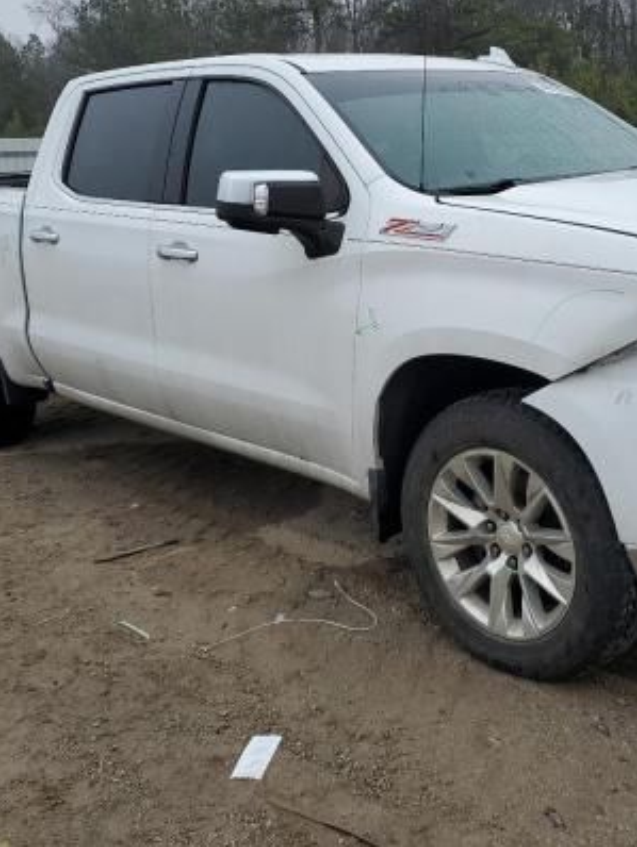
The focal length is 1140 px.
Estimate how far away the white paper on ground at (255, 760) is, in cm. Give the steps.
Endpoints: (269, 733), (244, 780)
True size ≈ 14.4 cm
Size in pixels = √((269 − 244)² + (780 − 733)²) = 53 px
Distance = focal length × true size / size in pixels = 1140 × 14.4 / 53 = 309.7 cm
